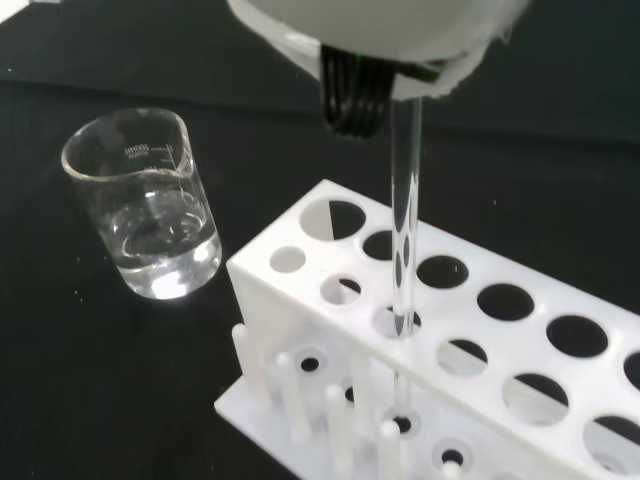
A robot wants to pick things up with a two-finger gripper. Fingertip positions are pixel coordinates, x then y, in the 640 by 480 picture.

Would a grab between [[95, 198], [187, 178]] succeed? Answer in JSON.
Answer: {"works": false, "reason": "too_narrow"}

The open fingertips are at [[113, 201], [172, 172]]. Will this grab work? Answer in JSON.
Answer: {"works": false, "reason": "too_narrow"}

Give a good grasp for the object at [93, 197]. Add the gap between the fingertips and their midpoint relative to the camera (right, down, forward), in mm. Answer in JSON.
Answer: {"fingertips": [[62, 209], [214, 157]], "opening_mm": 89, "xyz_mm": [-105, -34, 353]}

